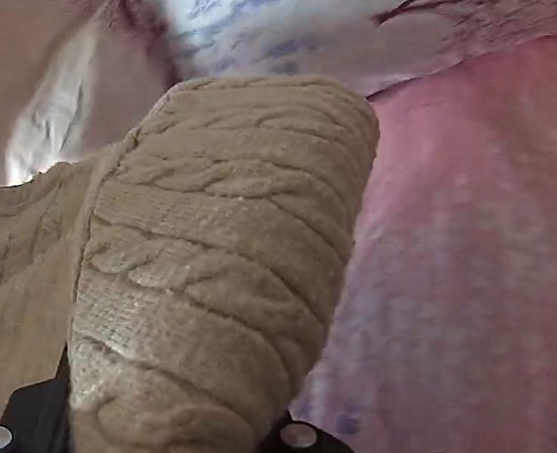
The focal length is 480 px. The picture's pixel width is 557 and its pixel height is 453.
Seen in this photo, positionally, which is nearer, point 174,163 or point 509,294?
point 174,163

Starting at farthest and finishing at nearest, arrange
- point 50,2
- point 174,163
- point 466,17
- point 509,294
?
point 50,2, point 466,17, point 509,294, point 174,163

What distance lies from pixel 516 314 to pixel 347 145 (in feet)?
0.367

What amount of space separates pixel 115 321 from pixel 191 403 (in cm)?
2.8

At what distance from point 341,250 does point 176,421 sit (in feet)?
0.171

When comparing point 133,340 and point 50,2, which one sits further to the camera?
point 50,2

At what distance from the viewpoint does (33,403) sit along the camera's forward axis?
88 mm

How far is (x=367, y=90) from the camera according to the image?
0.859 ft

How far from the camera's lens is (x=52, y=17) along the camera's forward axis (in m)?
0.250

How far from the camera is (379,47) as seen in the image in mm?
231

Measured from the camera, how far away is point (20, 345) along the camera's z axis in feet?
0.414

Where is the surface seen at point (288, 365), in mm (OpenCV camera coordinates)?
(3, 28, 95)

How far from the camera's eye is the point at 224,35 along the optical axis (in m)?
0.252

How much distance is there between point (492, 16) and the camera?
20.3 cm

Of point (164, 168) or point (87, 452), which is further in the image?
point (164, 168)

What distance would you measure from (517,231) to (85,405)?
18.0 centimetres

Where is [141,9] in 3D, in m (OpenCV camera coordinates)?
(-0.078, -0.134, 0.268)

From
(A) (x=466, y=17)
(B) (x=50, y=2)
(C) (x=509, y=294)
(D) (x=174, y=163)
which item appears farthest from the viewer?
(B) (x=50, y=2)

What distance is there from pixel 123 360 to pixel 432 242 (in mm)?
154

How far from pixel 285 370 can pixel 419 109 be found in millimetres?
197

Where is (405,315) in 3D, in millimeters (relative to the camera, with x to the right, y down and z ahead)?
(55, 36, 196)

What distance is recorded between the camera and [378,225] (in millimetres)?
228

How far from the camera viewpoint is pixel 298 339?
9.7 centimetres
